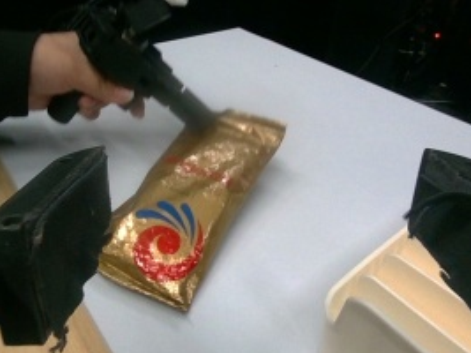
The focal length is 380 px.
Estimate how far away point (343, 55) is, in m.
1.612
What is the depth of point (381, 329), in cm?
16.3
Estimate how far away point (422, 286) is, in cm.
20.9
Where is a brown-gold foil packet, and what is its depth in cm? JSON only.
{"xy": [171, 223], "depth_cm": 28.2}
